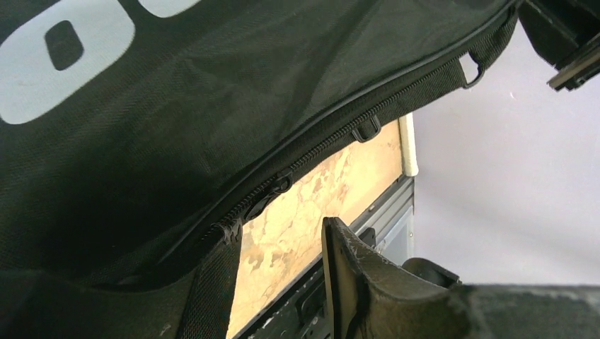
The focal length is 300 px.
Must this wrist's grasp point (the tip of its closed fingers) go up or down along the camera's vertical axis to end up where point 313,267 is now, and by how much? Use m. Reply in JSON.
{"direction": "down", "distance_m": 0.100}

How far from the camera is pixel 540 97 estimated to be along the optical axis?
466 millimetres

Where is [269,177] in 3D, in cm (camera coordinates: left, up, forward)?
(1.5, -0.2, 12.9)

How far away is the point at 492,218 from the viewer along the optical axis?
1.891ft

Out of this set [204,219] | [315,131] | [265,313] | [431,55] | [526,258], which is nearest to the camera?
[204,219]

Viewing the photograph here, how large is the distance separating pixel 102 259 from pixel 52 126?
0.044m

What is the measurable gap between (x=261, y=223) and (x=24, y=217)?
242 mm

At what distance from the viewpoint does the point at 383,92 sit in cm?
15.6

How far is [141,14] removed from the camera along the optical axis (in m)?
0.087

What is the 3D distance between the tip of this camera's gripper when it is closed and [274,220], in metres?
0.185

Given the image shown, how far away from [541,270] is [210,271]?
67.3cm

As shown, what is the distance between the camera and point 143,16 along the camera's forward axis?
0.087 meters

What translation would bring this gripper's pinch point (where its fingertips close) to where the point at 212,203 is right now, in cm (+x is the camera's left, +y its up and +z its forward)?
(2.7, 1.3, -3.2)

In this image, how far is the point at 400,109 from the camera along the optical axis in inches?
6.79

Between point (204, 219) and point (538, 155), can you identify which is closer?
point (204, 219)

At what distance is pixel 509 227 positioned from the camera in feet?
1.846

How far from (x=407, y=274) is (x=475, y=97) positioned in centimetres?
53.4

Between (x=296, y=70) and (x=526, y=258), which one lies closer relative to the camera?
(x=296, y=70)

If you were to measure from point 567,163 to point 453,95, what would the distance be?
0.203 m

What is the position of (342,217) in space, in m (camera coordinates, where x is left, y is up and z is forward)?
(-0.055, -0.067, 0.447)

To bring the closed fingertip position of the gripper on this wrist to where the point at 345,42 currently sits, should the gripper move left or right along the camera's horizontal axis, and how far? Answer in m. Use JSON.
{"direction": "right", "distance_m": 0.025}

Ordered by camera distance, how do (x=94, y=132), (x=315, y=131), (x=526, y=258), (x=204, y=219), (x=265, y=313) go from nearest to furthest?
1. (x=94, y=132)
2. (x=204, y=219)
3. (x=315, y=131)
4. (x=265, y=313)
5. (x=526, y=258)

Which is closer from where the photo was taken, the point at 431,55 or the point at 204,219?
the point at 204,219

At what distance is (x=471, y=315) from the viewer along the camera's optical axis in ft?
0.111

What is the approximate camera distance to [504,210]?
1.827 ft

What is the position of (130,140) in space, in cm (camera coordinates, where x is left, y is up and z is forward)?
(4.9, 0.9, 8.6)

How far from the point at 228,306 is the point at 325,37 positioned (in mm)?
110
